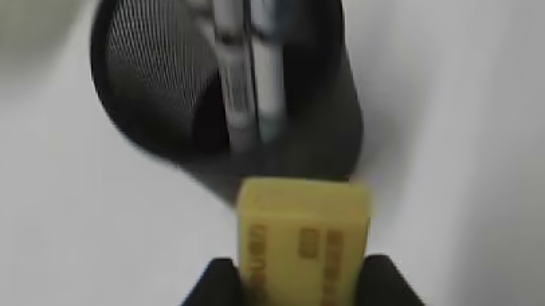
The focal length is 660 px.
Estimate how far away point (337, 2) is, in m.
0.202
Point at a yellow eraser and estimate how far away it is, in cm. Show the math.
Position in the image: (302, 269)
Opposite edges: (239, 271), (357, 278)
Size in pixels = sqrt((357 - 239)^2 + (278 - 271)^2) = 118 px
Physical size: about 1.9 cm
Depth = focal length * physical size / size in pixels = 660 * 1.9 / 118 = 10.6 cm
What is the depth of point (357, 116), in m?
0.255
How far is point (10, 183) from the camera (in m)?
0.294
